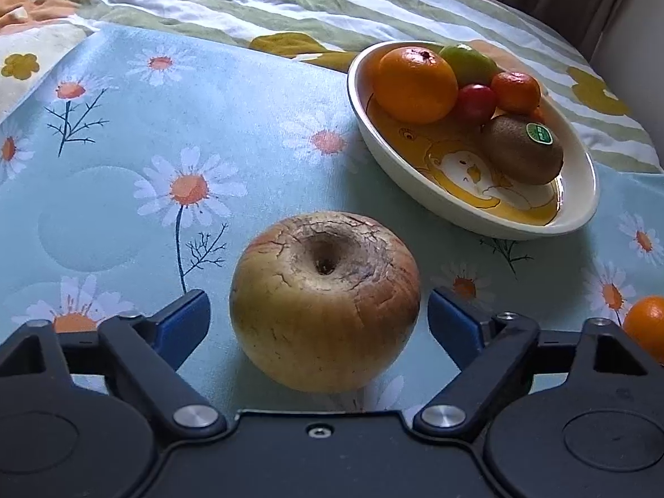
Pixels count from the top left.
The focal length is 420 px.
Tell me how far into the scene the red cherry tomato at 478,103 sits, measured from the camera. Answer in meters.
~0.278 meters
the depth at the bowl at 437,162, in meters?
~0.274 meters
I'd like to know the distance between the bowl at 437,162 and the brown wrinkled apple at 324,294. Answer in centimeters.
~17.5 centimeters
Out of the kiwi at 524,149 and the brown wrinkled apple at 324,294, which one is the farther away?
the kiwi
